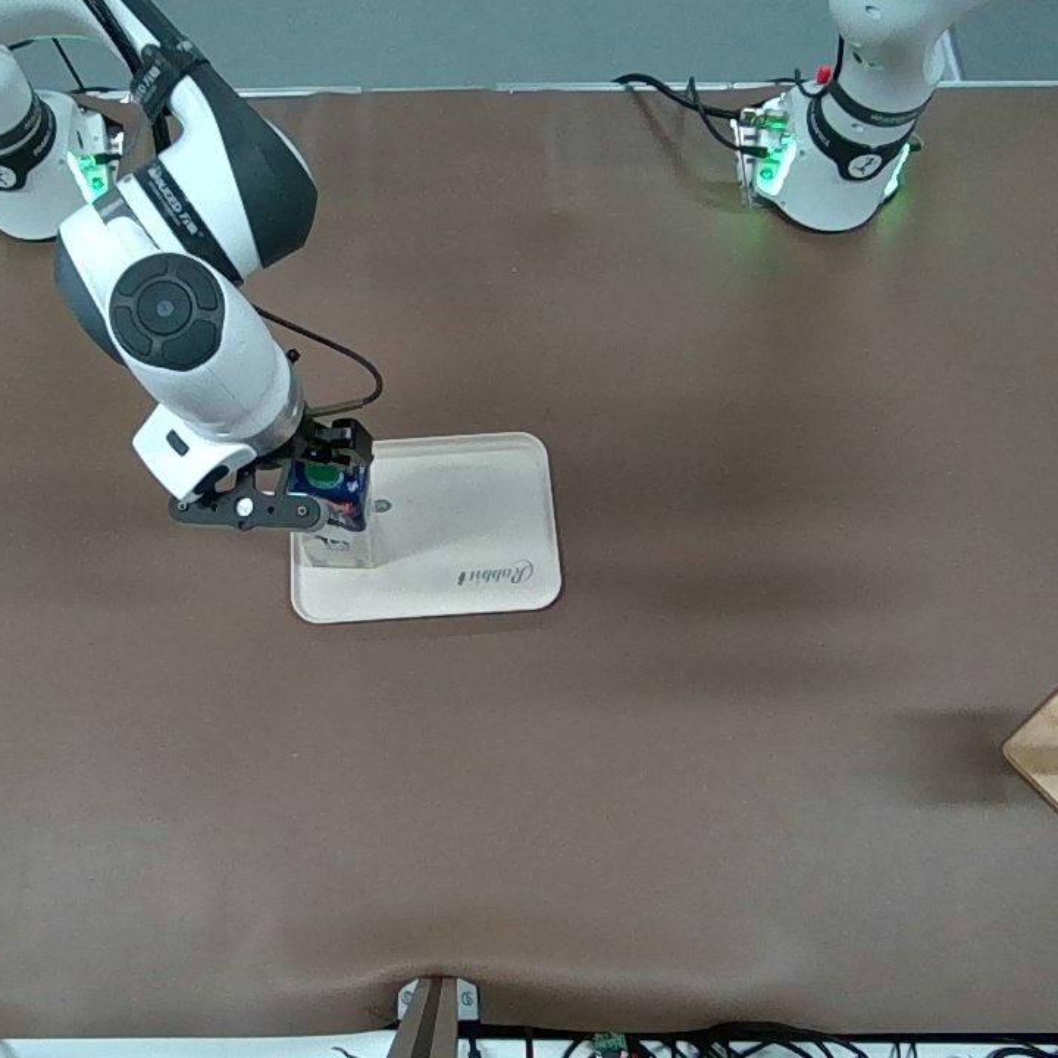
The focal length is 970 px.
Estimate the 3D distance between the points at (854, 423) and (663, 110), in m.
0.52
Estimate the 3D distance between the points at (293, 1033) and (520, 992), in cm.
22.4
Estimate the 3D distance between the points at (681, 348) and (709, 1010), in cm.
74.3
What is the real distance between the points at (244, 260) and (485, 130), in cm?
79.6
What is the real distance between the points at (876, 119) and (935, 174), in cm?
26.2
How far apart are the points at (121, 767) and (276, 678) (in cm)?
19.0
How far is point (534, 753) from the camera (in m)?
1.04
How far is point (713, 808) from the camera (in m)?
1.01
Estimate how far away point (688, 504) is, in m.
1.14
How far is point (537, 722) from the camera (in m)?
1.05
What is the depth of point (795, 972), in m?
0.96
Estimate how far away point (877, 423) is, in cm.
116.8
